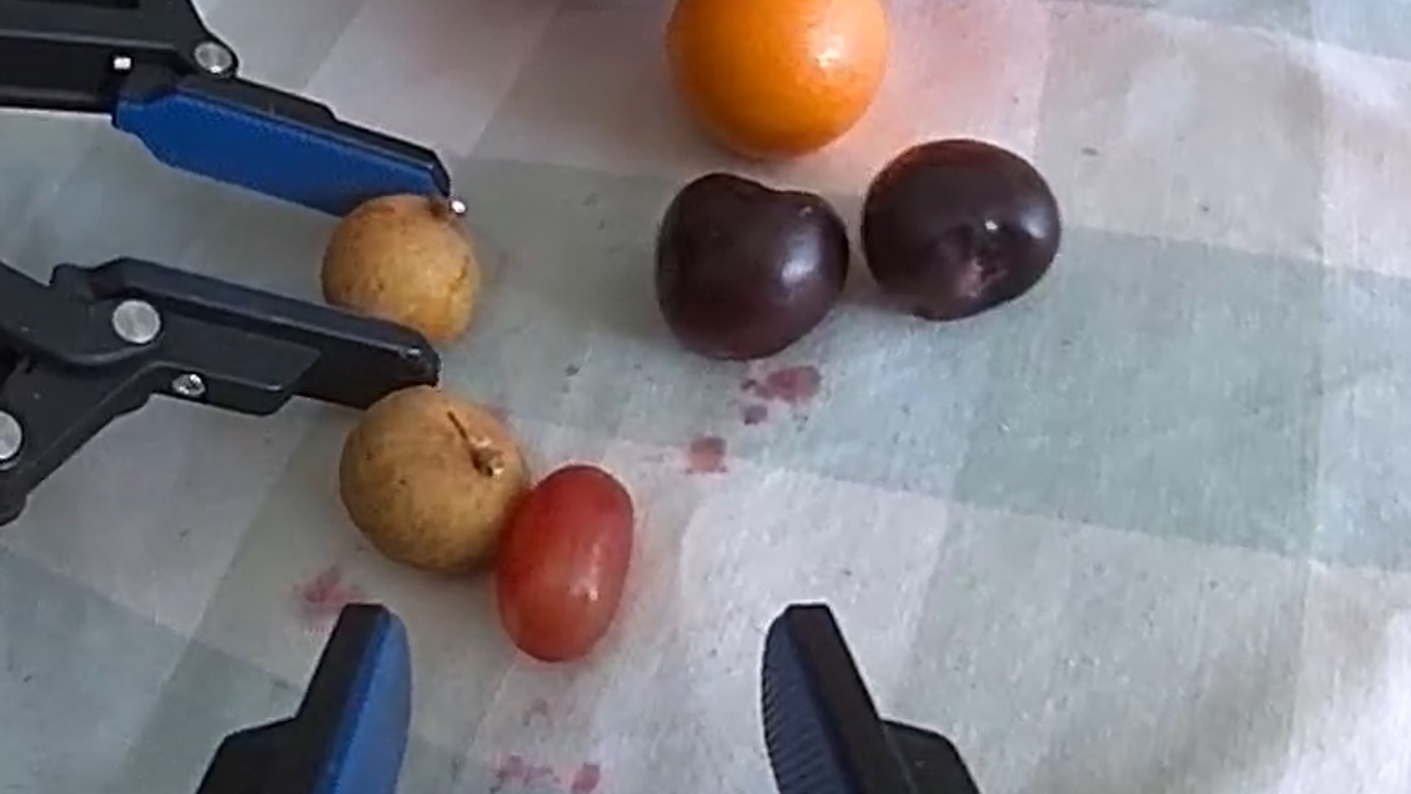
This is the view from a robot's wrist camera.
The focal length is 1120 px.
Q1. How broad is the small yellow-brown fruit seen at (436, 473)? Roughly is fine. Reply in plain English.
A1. Around 1 inch across.

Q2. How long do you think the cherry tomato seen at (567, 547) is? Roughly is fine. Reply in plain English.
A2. Roughly 1 inch at its longest.

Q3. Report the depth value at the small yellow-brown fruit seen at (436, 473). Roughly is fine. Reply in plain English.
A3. 6 inches or so.

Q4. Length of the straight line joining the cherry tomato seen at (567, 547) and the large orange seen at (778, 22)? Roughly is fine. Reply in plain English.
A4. ~4 inches

